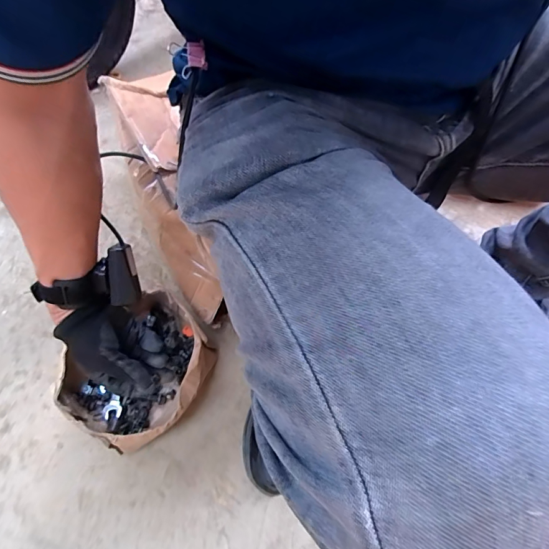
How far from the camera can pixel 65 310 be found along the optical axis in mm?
405

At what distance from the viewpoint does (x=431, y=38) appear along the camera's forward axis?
0.729 feet

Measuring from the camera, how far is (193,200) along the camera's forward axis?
20.8 cm

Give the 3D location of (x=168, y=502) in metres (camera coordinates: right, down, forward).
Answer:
(-0.144, 0.311, 0.506)

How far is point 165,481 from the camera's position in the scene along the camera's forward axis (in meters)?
0.52

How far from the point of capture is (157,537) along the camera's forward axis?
19.25 inches

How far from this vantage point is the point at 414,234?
0.15 meters

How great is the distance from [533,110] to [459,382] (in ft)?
1.07

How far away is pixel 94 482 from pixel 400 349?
0.56m

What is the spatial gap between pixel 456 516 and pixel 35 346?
654 millimetres

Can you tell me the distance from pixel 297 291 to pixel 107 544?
1.749 feet

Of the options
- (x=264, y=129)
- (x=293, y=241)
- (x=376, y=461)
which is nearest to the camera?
(x=376, y=461)

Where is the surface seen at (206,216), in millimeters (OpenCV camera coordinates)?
(-38, -32, 205)

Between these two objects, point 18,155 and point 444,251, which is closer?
point 444,251

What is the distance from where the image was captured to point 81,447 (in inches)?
21.00

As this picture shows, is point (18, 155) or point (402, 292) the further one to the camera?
point (18, 155)

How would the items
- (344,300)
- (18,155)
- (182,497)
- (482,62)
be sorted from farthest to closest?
(182,497), (18,155), (482,62), (344,300)

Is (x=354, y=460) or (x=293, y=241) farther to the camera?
(x=293, y=241)

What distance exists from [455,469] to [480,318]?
0.05 m

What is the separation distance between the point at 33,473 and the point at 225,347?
313 millimetres

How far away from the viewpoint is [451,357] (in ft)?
0.38

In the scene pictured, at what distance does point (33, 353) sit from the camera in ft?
1.93

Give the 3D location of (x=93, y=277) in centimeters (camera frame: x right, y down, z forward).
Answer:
(-20.1, 0.3, 41.0)
